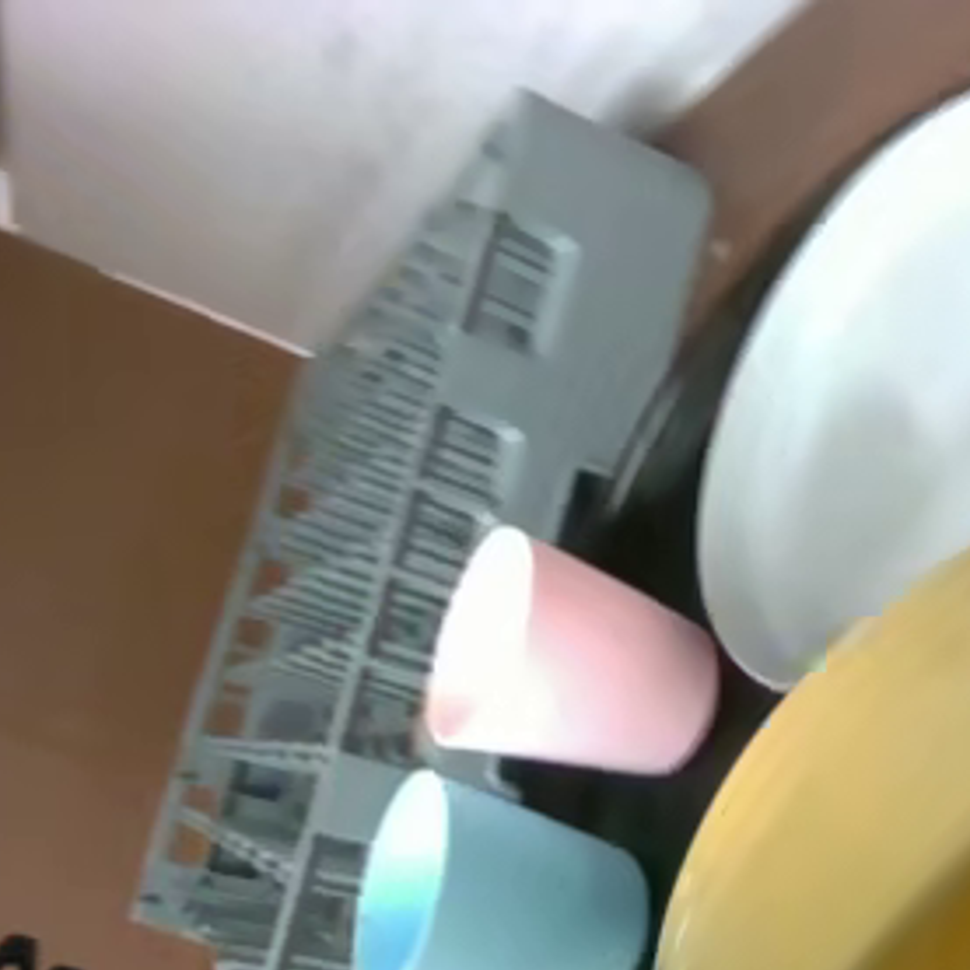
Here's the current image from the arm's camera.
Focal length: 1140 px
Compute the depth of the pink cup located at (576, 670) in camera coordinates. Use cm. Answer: 36.8cm
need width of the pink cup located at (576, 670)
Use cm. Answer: 6.3cm
